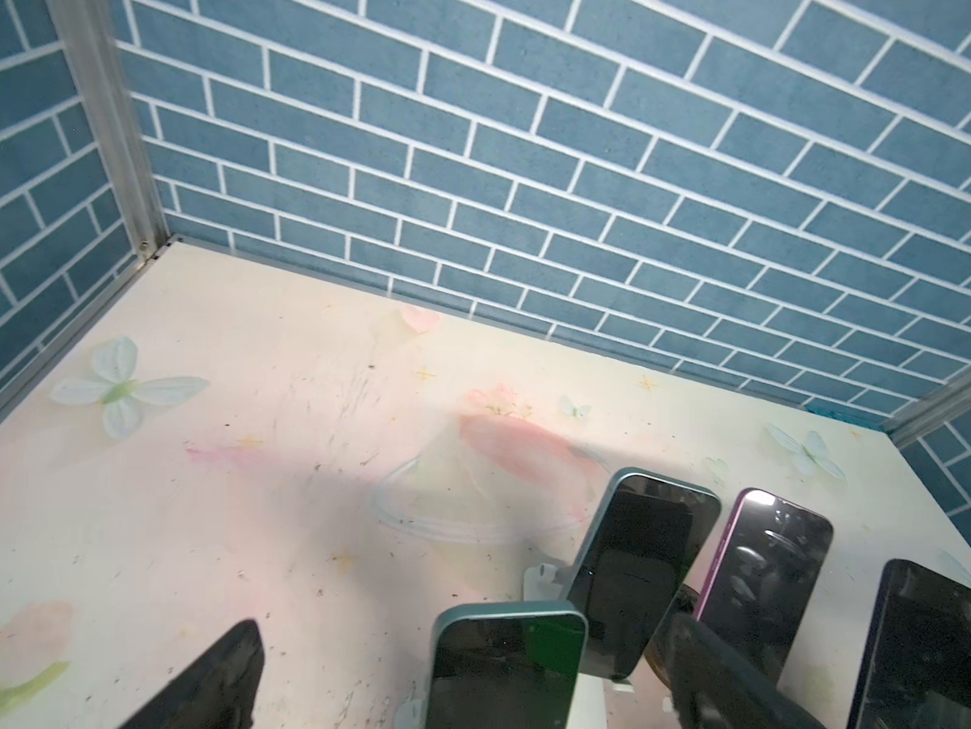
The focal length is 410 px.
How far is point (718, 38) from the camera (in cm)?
36.7
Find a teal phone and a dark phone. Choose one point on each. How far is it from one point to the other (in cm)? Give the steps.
Teal phone: at (506, 649), depth ≈ 17.3 cm
Dark phone: at (777, 537), depth ≈ 30.0 cm
Offset across the image ≈ 21.4 cm
Depth offset = 30.0 − 17.3 = 12.7 cm
Straight-line distance = √(offset across the image² + depth offset²) = √(21.4² + 12.7²) = 24.9 cm
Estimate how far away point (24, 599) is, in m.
0.264
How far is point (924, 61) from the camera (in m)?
0.363
